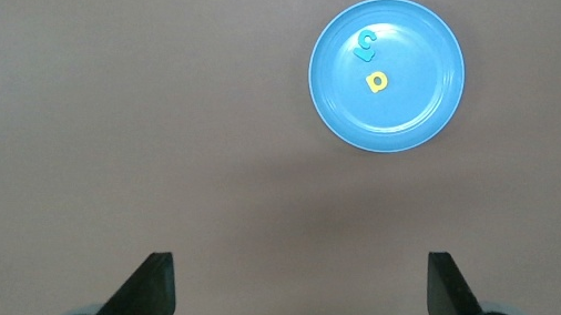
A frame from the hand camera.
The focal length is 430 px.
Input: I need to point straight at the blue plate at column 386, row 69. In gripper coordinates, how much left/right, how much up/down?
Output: 0.084 metres right, then 0.066 metres up.
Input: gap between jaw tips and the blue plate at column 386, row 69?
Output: Roughly 0.422 metres.
